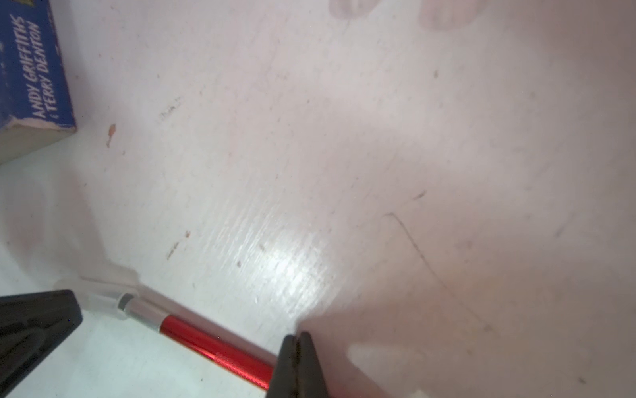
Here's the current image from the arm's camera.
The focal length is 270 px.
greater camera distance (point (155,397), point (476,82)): point (155,397)
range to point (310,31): 85 millimeters
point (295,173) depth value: 92 millimeters
